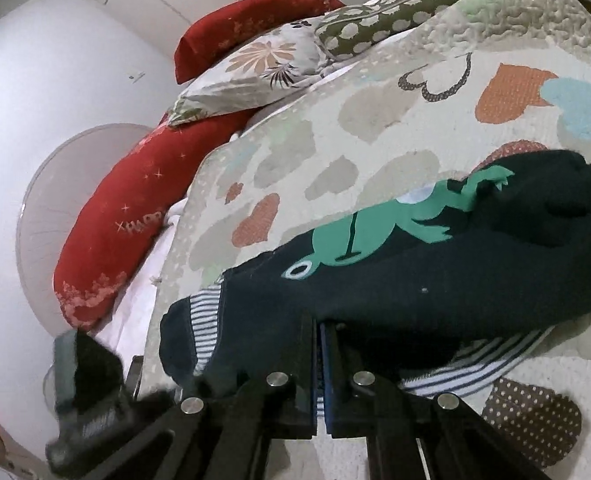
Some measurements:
the spot at pixel 528,270 camera distance: 9.2 cm
estimated depth of the floral pillow: 55.0 cm
range the pants at 473,275 to the spot at pixel 485,335: 3.1 cm
camera depth of the spot at pixel 148,341: 41.7 cm
